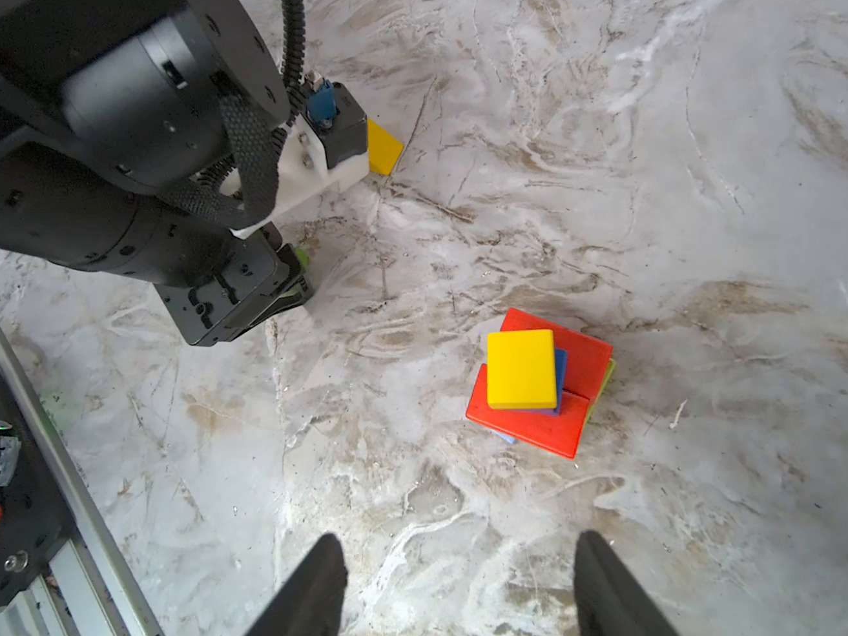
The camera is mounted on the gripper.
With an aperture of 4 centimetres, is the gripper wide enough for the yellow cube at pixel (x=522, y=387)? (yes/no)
yes
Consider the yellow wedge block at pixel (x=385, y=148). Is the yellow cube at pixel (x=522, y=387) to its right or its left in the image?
right
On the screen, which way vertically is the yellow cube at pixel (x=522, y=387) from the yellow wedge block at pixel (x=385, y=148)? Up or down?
down
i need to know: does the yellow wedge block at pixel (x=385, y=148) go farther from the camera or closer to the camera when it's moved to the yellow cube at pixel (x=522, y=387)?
closer
